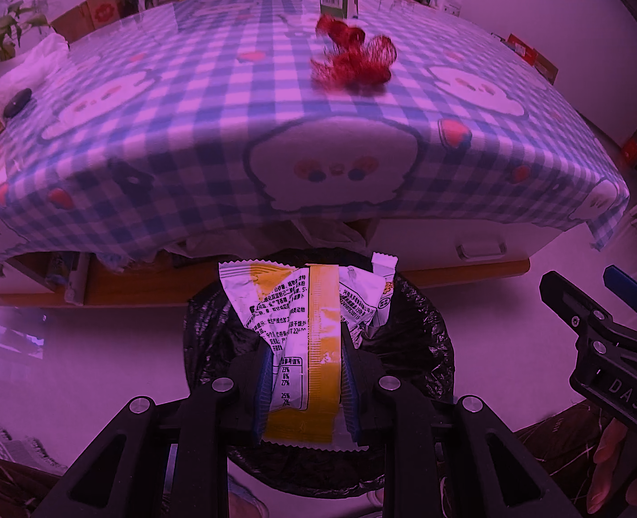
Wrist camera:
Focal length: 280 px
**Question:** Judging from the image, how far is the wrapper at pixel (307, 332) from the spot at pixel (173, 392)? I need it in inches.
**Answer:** About 20 inches

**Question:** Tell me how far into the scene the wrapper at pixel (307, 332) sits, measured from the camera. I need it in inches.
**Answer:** About 4 inches

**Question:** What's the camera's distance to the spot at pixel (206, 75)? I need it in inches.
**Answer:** About 6 inches

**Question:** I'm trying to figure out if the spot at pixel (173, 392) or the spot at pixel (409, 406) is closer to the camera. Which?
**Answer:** The spot at pixel (409, 406)

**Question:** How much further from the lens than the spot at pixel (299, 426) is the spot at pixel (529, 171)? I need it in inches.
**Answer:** About 3 inches

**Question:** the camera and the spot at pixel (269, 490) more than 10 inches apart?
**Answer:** Yes

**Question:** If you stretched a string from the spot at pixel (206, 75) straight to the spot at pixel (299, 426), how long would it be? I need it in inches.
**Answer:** About 8 inches

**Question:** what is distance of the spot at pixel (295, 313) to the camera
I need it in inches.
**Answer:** About 4 inches

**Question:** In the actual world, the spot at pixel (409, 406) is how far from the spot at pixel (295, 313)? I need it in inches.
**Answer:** About 2 inches

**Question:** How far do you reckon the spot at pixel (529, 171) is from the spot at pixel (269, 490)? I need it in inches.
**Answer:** About 25 inches

